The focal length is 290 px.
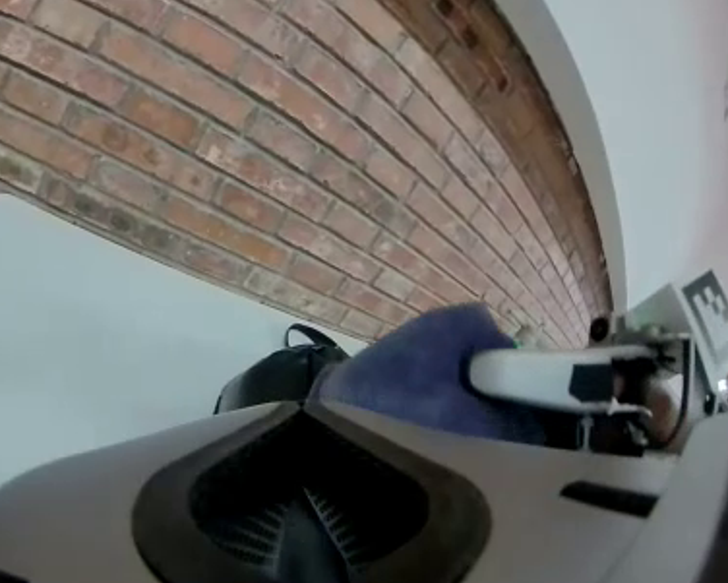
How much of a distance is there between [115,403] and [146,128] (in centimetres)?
36.0

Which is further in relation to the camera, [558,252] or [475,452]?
[558,252]

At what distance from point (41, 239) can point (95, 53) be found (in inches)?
10.76

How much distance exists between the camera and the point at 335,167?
17.93 inches

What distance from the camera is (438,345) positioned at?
16.4 cm

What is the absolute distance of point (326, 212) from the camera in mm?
494

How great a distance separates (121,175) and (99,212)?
7.3 cm

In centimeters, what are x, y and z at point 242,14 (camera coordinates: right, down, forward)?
(-14.2, -37.3, 26.9)

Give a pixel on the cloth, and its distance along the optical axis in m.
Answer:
[423, 355], 0.161 m

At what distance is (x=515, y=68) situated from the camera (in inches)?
19.18

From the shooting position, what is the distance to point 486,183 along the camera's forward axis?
2.029ft

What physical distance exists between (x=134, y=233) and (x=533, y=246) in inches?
38.63

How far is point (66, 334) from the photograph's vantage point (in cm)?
21.1

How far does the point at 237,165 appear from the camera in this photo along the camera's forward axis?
38.4cm

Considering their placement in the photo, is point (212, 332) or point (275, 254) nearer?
point (212, 332)

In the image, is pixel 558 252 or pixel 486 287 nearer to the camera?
pixel 486 287

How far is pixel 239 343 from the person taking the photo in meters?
0.424

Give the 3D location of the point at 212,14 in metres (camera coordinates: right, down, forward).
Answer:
(-0.180, -0.367, 0.251)
